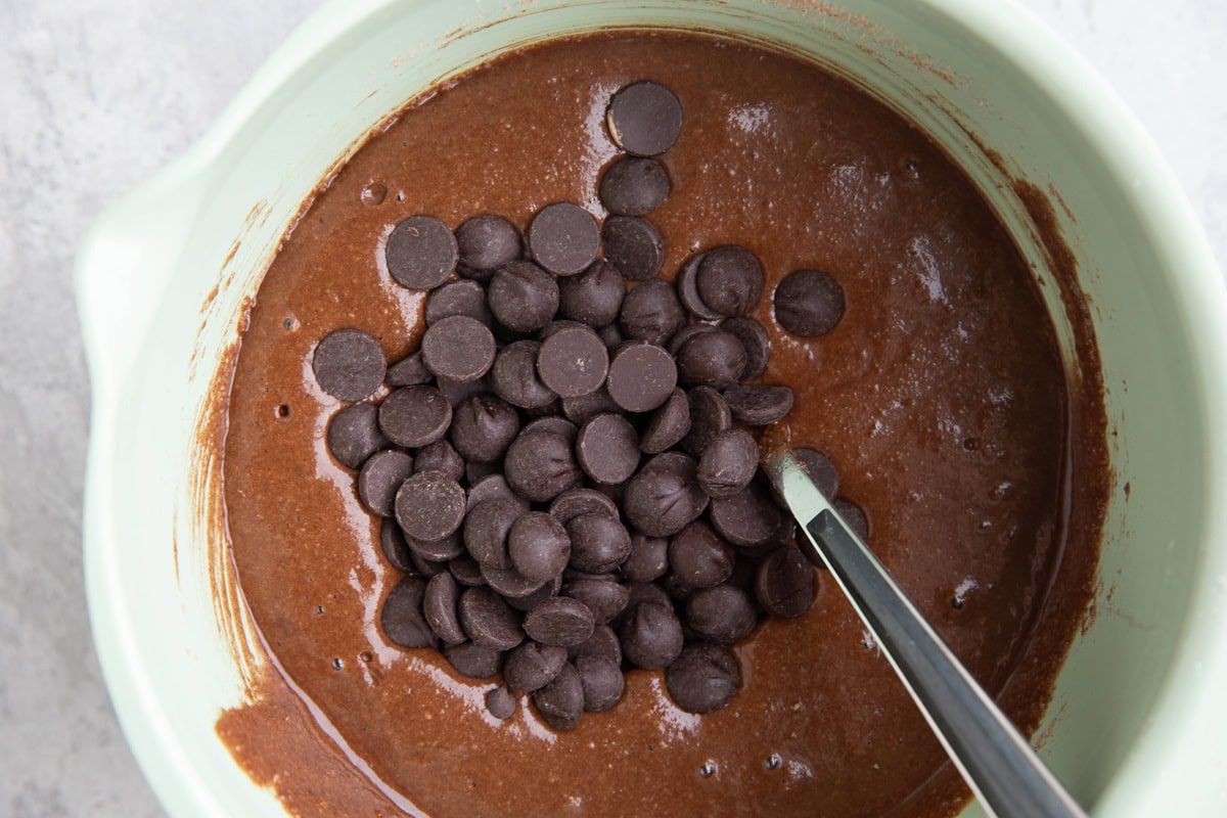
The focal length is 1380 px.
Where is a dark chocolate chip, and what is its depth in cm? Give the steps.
Pixel: (644, 118)
Endpoints: (606, 112), (681, 123)
Apparent size = √((681 − 606)² + (123 − 112)²) = 76 px
True size ≈ 1.4 cm
Distance = focal length × true size ÷ apparent size = 1380 × 1.4 ÷ 76 = 25.4 cm
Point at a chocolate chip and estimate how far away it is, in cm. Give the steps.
Pixel: (664, 496)
Endpoints: (638, 529), (692, 457)
Apparent size = √((692 − 638)² + (529 − 457)²) = 90 px
True size ≈ 1.7 cm
Distance = focal length × true size ÷ apparent size = 1380 × 1.7 ÷ 90 = 26.1 cm
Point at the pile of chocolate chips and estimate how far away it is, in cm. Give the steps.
Pixel: (578, 445)
Endpoints: (573, 725), (612, 97)
Apparent size = √((612 − 573)² + (725 − 97)²) = 629 px
True size ≈ 12.1 cm
Distance = focal length × true size ÷ apparent size = 1380 × 12.1 ÷ 629 = 26.5 cm
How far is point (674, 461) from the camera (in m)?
0.268
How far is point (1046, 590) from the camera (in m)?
0.268
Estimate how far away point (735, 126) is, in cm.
25.9
